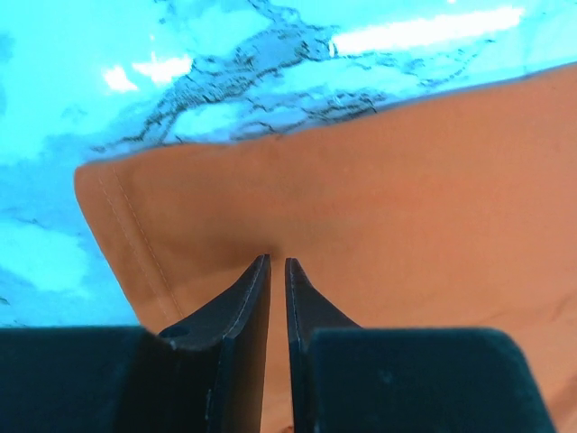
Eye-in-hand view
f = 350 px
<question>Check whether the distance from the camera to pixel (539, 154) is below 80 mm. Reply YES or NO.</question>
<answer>NO.</answer>
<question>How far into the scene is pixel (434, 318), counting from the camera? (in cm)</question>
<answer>Around 18.9 cm.</answer>
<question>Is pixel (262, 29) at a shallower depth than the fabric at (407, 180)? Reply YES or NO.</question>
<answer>YES.</answer>
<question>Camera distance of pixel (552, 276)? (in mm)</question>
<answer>About 190 mm from the camera.</answer>
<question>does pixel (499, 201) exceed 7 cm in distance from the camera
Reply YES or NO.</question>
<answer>YES.</answer>
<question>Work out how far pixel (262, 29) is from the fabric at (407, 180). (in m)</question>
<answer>Around 0.084 m, point to point.</answer>
